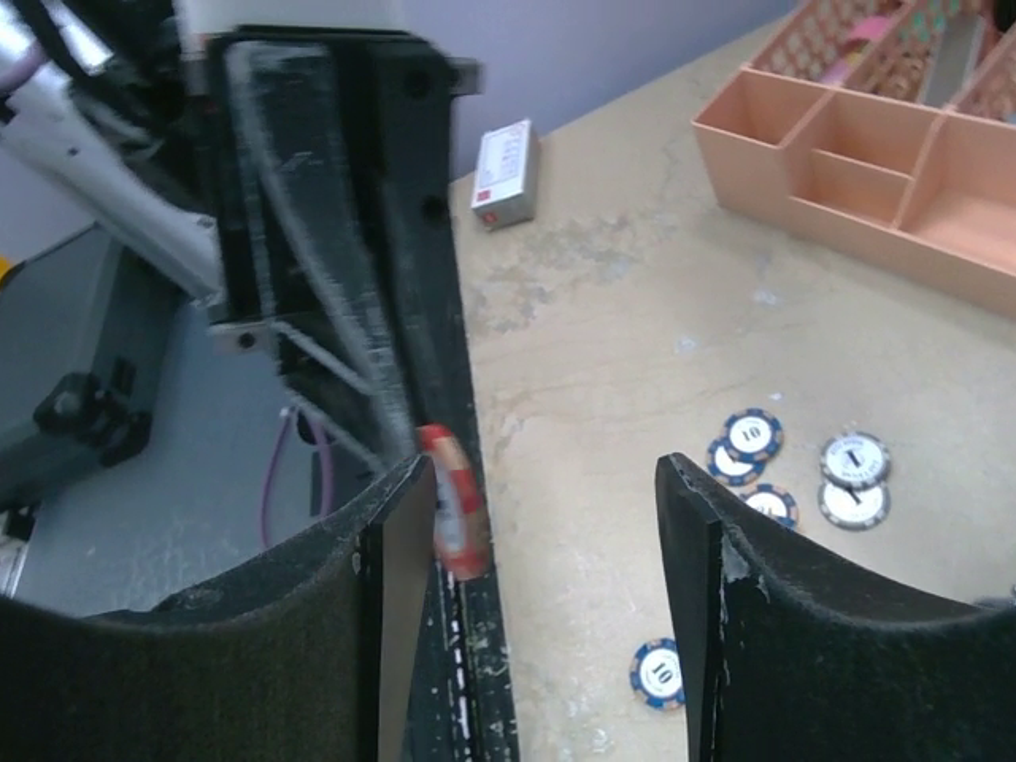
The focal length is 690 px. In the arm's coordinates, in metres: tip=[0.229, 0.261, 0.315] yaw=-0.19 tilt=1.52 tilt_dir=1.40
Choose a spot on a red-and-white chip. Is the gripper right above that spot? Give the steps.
Red-and-white chip: pixel (462, 511)
Going straight down, the gripper lands at: (773, 715)
Error right in the picture ~ -0.026 m
Error up in the picture ~ -0.002 m
Picture right, in the arm's axes = (cos(yaw), sin(yaw)) = (cos(-0.19), sin(-0.19)) = (0.982, -0.189)
Picture up, in the arm's axes = (-sin(yaw), cos(yaw)) = (0.189, 0.982)
Move = error right * picture right + error up * picture up = -0.026 * (0.982, -0.189) + (-0.002) * (0.189, 0.982) = (-0.026, 0.003) m
New position = tip + move = (0.229, 0.261) + (-0.026, 0.003) = (0.203, 0.264) m
Length of the move = sqrt((-0.026)**2 + 0.003**2) = 0.026 m
Lined up (within 0.02 m)? 0.026 >= 0.02, so no
